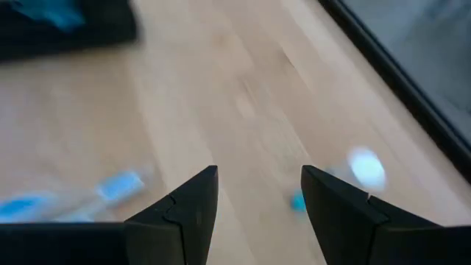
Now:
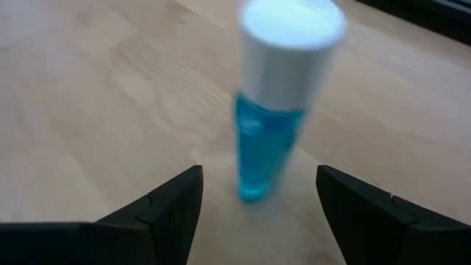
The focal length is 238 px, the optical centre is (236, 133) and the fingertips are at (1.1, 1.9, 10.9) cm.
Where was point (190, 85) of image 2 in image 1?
[280, 126]
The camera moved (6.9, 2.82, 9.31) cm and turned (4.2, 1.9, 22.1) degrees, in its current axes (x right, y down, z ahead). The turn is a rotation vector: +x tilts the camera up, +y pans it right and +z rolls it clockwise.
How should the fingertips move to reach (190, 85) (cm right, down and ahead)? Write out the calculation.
In image 1: (280, 126)
Lens distortion: small
Without the rotation = (280, 126) rotated by (-4.2, -1.9, -22.1) degrees = (269, 129)
Disparity in x = 269 − 190 = 79 px
Pixels from centre = 269 − 236 = 33 px
Depth = (focal length × move right − pixels from centre × move ahead) / disparity = (238 × 6.9 − 33 × 9.31) / 79 = (1642.2 − 307.23) / 79 = 1334.97 / 79 = 16.9 cm
Right of the camera = (x − centre x) × depth / focal length = (190 − 236) × 16.9 / 238 = -3.3 cm
Down from the camera = (y − centre y) × depth / focal length = (85 − 133) × 16.9 / 238 = -3.4 cm
Offset = (right, down, depth) − fingertips = (-3.3, -3.4, 16.9) − (1.1, 1.9, 10.9) = (-4.4, -5.3, 6.0) cm
If I closed now, would that point be between the fingertips? no
